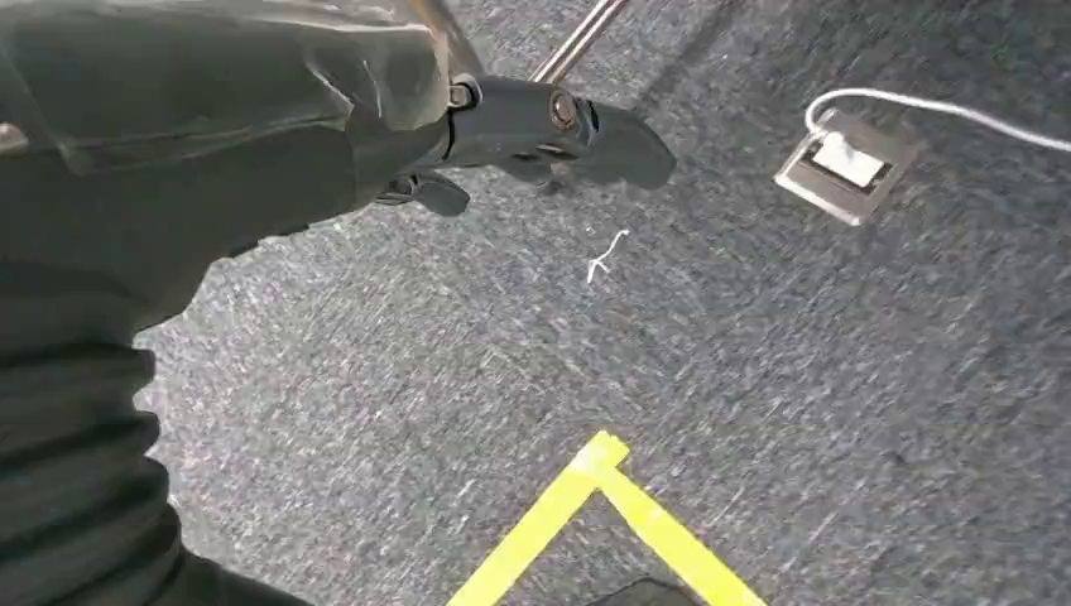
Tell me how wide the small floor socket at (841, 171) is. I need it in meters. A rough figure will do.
around 0.06 meters
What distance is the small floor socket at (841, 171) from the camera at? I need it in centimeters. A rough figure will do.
around 33 centimeters
